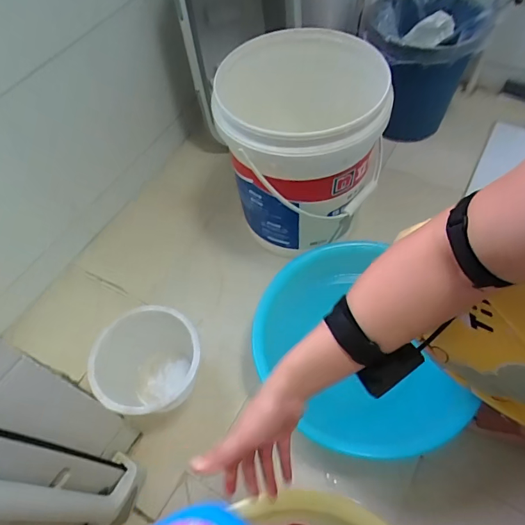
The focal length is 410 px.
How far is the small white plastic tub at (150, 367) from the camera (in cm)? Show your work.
Endpoints: (87, 360), (200, 360)
Real size ≈ 20.3 cm
Apparent size = 200 − 87 = 113 px
Depth = focal length × real size / apparent size = 410 × 20.3 / 113 = 73.7 cm
